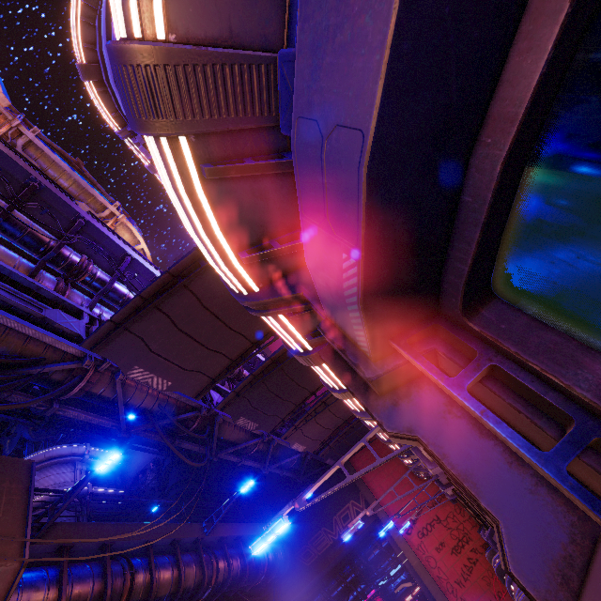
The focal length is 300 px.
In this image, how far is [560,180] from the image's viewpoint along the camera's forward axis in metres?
1.36

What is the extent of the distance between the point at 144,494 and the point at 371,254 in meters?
38.9

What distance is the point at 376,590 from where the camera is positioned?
44656 mm

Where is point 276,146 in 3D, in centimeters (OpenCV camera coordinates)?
(-20, -130, 254)

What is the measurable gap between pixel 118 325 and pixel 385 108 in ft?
24.6

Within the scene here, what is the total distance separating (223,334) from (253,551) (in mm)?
5281

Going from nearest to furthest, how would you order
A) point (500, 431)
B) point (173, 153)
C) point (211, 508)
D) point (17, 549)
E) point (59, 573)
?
point (500, 431) → point (173, 153) → point (17, 549) → point (59, 573) → point (211, 508)

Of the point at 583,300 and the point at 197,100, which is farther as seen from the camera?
the point at 197,100

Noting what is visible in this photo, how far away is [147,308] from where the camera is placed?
6.91 metres

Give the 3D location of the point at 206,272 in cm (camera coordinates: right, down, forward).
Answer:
(-235, -69, 747)

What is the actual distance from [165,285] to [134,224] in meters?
12.0

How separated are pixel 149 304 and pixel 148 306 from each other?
5 centimetres

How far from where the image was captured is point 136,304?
7.01m

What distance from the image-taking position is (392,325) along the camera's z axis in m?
2.13

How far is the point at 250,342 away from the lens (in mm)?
9672

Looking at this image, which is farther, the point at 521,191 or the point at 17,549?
the point at 17,549

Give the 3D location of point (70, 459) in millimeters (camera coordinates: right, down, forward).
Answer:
(-22922, 15891, 30000)

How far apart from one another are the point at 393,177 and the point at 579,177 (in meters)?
0.78

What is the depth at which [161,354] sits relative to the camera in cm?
808

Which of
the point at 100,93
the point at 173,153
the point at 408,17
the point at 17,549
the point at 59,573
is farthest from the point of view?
the point at 100,93

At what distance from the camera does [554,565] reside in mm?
1708

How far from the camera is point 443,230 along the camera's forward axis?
169cm

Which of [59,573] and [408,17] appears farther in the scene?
[59,573]
